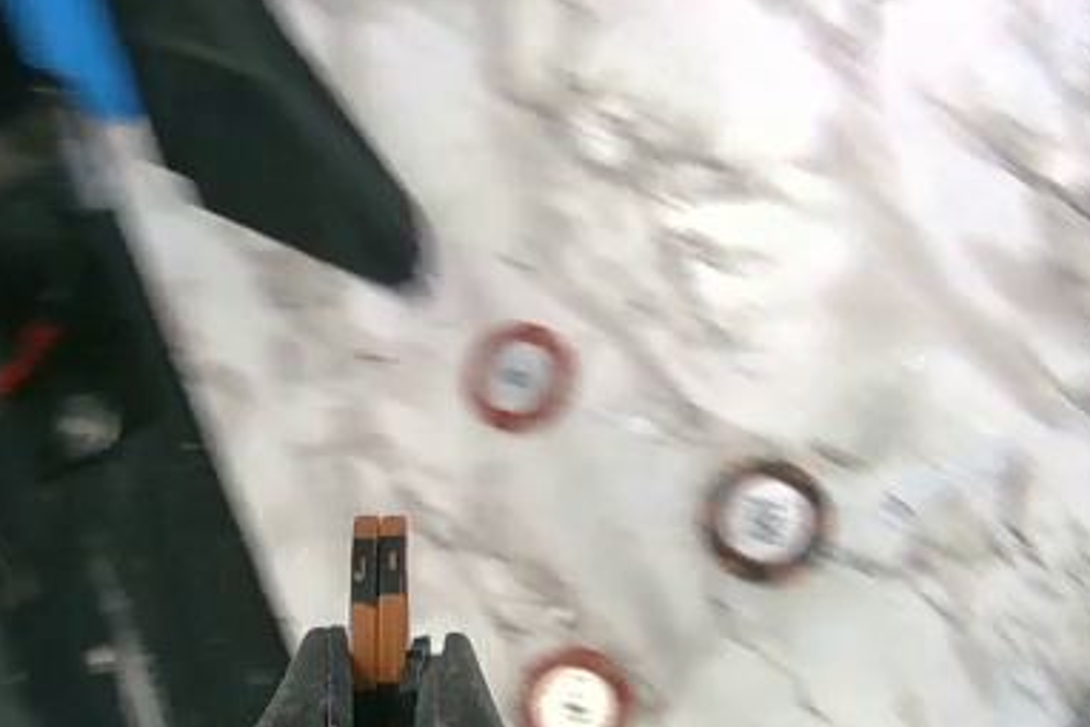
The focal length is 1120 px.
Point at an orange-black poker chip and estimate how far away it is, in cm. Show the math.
Location: (766, 503)
Opposite edges: (703, 520), (831, 520)
Apparent size = 831 - 703 = 128 px
Real size ≈ 4.0 cm
Depth = focal length * real size / apparent size = 1120 * 4.0 / 128 = 35.0 cm
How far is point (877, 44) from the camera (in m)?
0.37
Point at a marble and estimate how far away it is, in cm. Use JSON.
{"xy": [911, 152], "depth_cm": 36.0}
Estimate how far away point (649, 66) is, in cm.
40.7
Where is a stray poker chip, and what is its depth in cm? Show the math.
Location: (574, 694)
Opposite edges: (522, 692), (626, 721)
Apparent size = sqrt((626 - 522)^2 + (721 - 692)^2) = 108 px
Real size ≈ 3.7 cm
Depth = focal length * real size / apparent size = 1120 * 3.7 / 108 = 38.4 cm
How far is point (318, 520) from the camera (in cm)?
43.2
